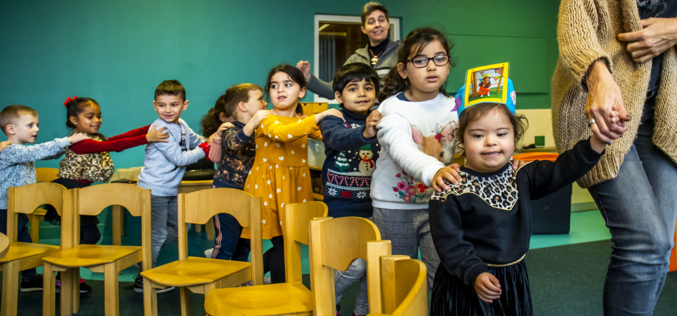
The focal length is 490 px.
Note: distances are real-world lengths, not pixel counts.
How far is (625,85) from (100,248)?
92.0 inches

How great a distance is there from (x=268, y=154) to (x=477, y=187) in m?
1.33

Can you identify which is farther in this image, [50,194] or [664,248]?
[50,194]

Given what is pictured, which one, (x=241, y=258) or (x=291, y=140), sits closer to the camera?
(x=291, y=140)

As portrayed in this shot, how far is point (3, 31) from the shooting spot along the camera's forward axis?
4406mm

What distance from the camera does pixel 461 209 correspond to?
1.25 m

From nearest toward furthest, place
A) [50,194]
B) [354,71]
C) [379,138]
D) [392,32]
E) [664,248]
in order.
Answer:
[664,248]
[379,138]
[354,71]
[50,194]
[392,32]

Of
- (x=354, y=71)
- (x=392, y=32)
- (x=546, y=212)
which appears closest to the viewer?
(x=354, y=71)

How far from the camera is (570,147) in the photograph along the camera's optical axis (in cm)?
136

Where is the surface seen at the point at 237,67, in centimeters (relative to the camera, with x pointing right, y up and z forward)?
(-105, 94, 501)

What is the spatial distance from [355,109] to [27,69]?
152 inches

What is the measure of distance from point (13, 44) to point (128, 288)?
2.94 m

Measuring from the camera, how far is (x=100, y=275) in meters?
3.21

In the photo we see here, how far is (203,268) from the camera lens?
6.62ft

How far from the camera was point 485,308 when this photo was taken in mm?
1218

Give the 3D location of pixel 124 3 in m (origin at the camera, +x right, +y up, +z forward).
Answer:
(-2.06, 1.49, 4.68)

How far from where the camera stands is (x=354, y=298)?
8.52 ft

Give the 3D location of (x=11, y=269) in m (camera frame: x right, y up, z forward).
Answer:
(-1.50, -0.51, 2.22)

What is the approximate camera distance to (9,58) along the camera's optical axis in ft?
14.6

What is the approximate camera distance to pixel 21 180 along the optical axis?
2.88m

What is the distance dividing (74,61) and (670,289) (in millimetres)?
5013

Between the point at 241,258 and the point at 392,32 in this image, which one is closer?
the point at 241,258

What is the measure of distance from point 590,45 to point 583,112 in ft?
0.65
